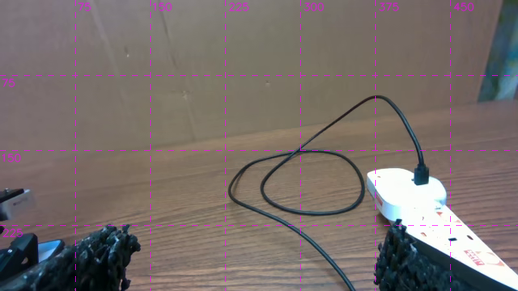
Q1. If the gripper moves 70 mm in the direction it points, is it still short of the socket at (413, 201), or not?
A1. Yes.

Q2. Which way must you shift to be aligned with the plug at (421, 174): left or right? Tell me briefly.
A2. I'd say right.

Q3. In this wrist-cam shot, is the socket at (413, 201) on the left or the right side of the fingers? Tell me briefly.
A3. Right.

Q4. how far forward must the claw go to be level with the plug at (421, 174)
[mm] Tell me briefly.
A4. 175 mm forward.

